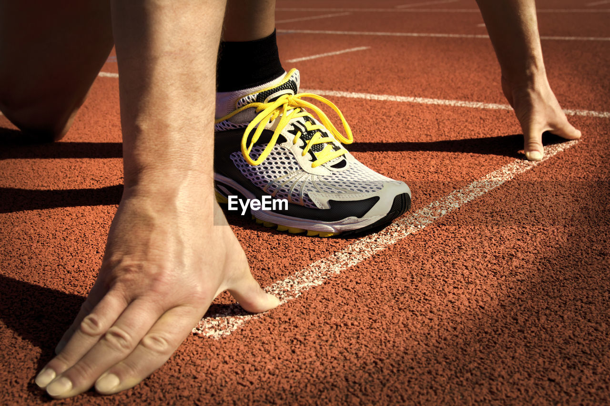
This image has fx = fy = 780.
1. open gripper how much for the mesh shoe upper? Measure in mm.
113 millimeters
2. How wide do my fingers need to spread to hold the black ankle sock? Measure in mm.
70 millimeters
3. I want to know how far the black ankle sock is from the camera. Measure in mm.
837 millimeters
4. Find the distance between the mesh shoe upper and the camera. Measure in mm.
816 millimeters
